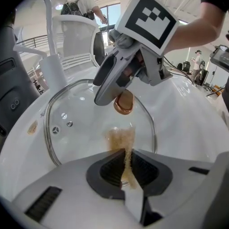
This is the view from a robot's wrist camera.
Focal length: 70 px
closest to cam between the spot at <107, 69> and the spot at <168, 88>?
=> the spot at <107, 69>
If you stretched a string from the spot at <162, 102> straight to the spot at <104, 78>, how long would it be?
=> 22.2 centimeters
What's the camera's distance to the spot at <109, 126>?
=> 27.7 centimeters
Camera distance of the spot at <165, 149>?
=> 13.4 centimeters
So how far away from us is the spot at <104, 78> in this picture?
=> 17.5 centimeters
